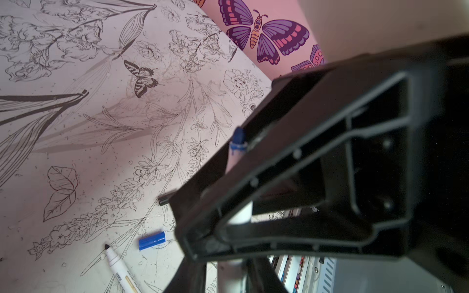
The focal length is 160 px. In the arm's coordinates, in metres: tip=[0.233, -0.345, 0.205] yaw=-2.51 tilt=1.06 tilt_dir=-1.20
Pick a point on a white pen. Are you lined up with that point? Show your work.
White pen: pixel (118, 266)
Going straight down, the gripper lands at: (168, 245)
Error right in the picture: about -0.059 m
Error up in the picture: about -0.020 m
Picture right, in the arm's axes = (cos(yaw), sin(yaw)) = (cos(-2.51), sin(-2.51)) = (-0.807, -0.590)
Picture up, in the arm's axes = (-sin(yaw), cos(yaw)) = (0.590, -0.807)
Move = error right * picture right + error up * picture up = -0.059 * (-0.807, -0.590) + (-0.020) * (0.590, -0.807) = (0.036, 0.051) m
New position = tip + move = (0.233, -0.345) + (0.036, 0.051) = (0.269, -0.294) m
Distance to move = sqrt(0.036^2 + 0.051^2) = 0.062 m
Lined up (within 0.02 m)? 0.062 >= 0.02, so no
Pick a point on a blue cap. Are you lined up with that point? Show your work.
Blue cap: pixel (157, 239)
Going straight down, the gripper lands at: (168, 245)
Error right in the picture: about -0.018 m
Error up in the picture: about 0.007 m
Picture right, in the arm's axes = (cos(yaw), sin(yaw)) = (cos(-2.51), sin(-2.51)) = (-0.807, -0.590)
Picture up, in the arm's axes = (-sin(yaw), cos(yaw)) = (0.590, -0.807)
Move = error right * picture right + error up * picture up = -0.018 * (-0.807, -0.590) + 0.007 * (0.590, -0.807) = (0.019, 0.005) m
New position = tip + move = (0.233, -0.345) + (0.019, 0.005) = (0.252, -0.340) m
Distance to move = sqrt(0.019^2 + 0.005^2) = 0.01965 m
Lined up (within 0.02 m)? 0.01965 < 0.02, so yes
